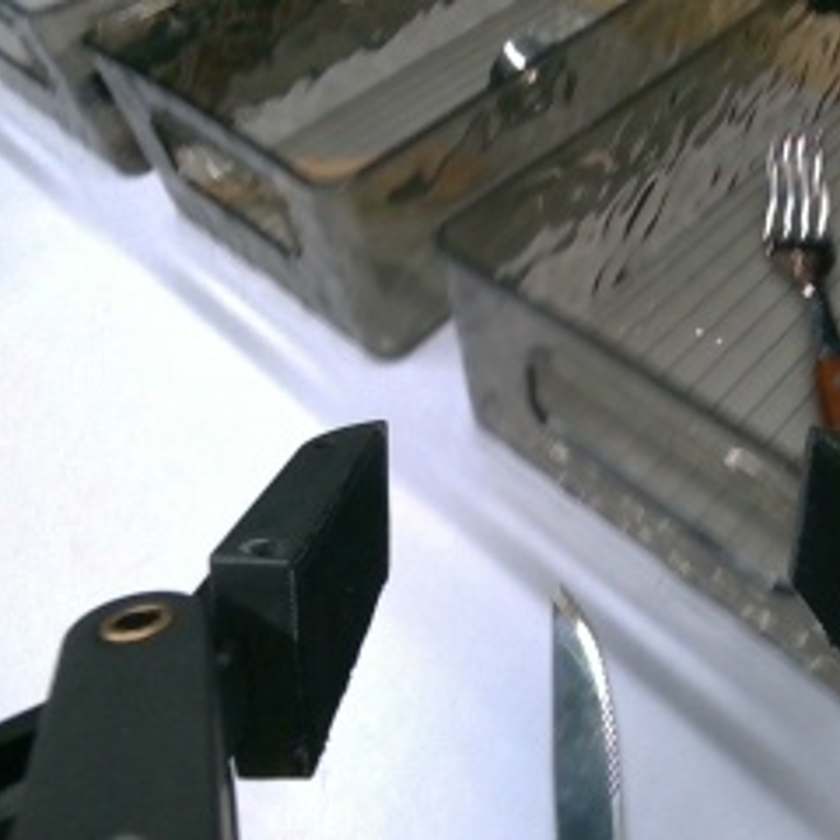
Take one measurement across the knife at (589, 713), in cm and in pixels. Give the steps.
Physical span ≈ 1.4 cm
Opposite edges: (554, 716), (610, 712)
Apparent span = √((610 - 554)² + (716 - 712)²) = 56 px
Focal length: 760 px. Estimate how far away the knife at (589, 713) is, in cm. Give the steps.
Distance from the camera = focal length · physical span / apparent span = 760 · 1.4 / 56 = 19.0 cm
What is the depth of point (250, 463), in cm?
25.0
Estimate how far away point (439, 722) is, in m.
0.196
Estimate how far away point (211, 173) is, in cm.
27.9
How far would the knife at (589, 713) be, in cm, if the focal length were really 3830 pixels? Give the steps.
Distance from the camera = focal length · physical span / apparent span = 3830 · 1.4 / 56 = 95.8 cm
